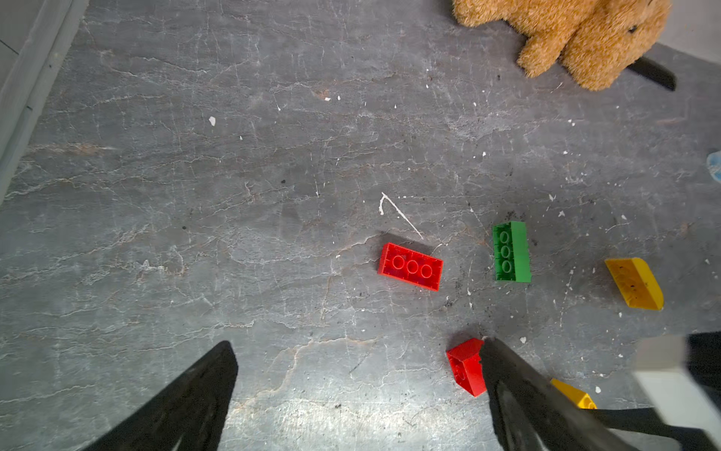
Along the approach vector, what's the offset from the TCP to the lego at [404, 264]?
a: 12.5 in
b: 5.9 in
b

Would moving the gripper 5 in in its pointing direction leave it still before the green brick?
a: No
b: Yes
b

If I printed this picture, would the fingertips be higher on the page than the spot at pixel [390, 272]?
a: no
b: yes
a

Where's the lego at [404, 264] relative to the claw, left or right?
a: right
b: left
a

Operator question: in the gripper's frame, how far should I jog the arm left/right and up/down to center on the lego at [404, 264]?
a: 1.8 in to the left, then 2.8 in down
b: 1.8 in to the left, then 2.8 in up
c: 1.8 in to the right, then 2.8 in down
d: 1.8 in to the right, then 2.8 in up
c

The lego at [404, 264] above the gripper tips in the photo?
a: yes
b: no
a

